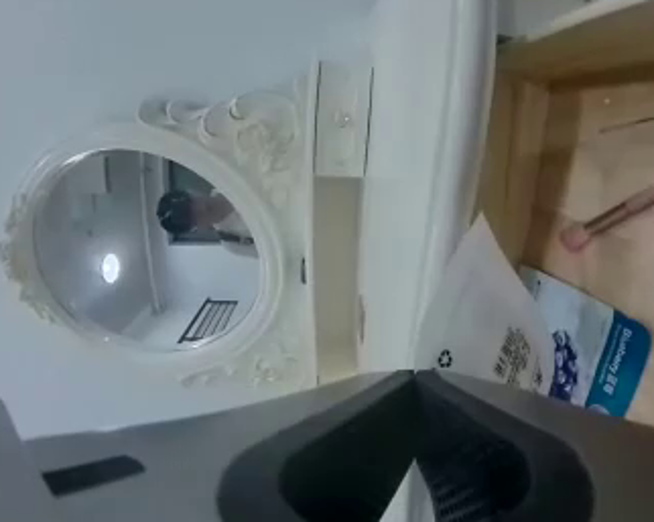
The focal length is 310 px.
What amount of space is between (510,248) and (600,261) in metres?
0.10

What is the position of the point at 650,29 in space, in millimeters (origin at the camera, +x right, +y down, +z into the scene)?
(146, -110, 66)

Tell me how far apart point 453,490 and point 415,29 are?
0.28 m

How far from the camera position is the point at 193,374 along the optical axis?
2.397 ft

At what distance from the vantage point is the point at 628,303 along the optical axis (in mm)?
140

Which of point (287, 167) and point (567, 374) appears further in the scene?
point (287, 167)

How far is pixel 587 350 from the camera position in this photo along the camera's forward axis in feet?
0.58

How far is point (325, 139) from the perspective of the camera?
433mm

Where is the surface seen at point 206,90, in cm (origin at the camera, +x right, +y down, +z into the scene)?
(-23.5, -29.9, 51.8)

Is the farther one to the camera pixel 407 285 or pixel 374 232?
pixel 374 232

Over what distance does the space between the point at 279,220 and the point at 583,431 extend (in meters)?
0.58

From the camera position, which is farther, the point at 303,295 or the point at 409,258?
the point at 303,295

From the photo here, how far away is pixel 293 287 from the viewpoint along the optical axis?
654 mm

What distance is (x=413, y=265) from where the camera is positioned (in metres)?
0.21

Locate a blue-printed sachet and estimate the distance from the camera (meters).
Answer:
[600,368], 0.165 meters

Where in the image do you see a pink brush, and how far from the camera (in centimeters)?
(630,208), 13.3 centimeters

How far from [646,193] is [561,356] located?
154 millimetres

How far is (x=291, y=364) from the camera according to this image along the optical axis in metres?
0.72

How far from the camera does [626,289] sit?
0.14 meters
